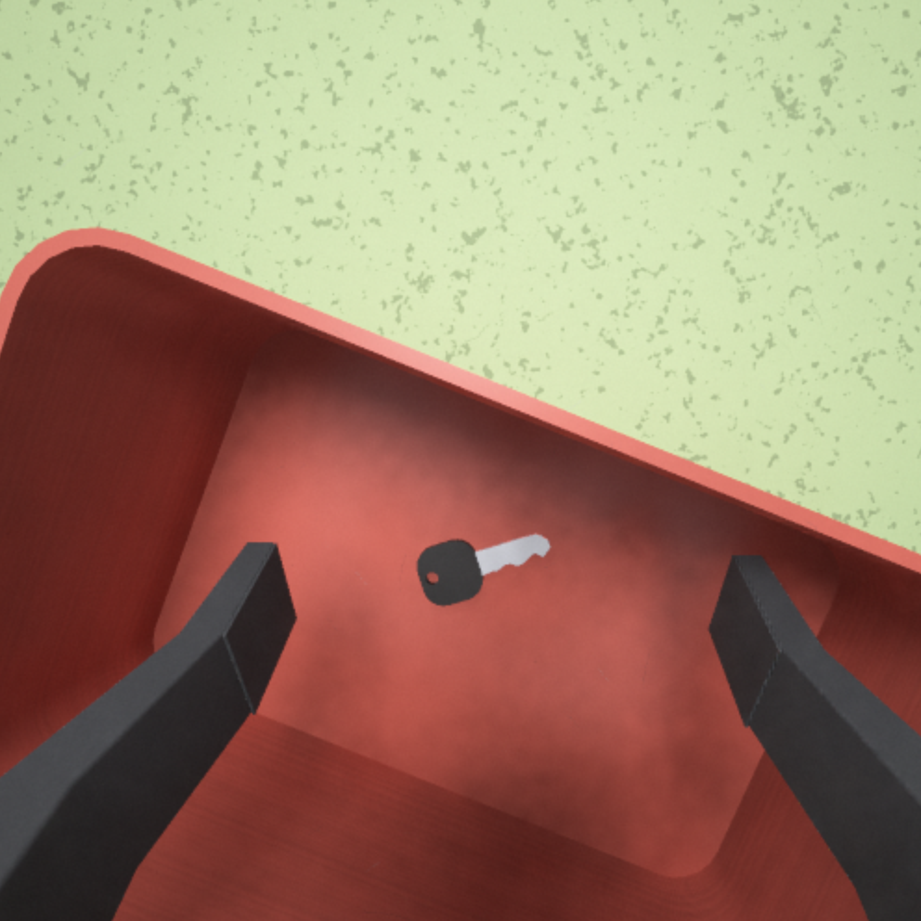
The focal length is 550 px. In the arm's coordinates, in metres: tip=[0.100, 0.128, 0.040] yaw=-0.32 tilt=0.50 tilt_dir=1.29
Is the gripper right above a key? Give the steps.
Key: at (470, 565)
Where the gripper would land: (507, 544)
Error right in the image: about -0.011 m
Error up in the image: about -0.007 m
Image right, in the arm's axes = (cos(yaw), sin(yaw)) = (cos(-0.32), sin(-0.32)) = (0.949, -0.315)
Image up, in the arm's axes = (-sin(yaw), cos(yaw)) = (0.315, 0.949)
Move = error right * image right + error up * image up = -0.011 * (0.949, -0.315) + (-0.007) * (0.315, 0.949) = (-0.013, -0.003) m
Goal = tip + move = (0.100, 0.128) + (-0.013, -0.003) = (0.087, 0.125) m
Distance to move = sqrt((-0.013)^2 + (-0.003)^2) = 0.013 m
Lined up (within 0.02 m)? 0.013 < 0.02, so yes
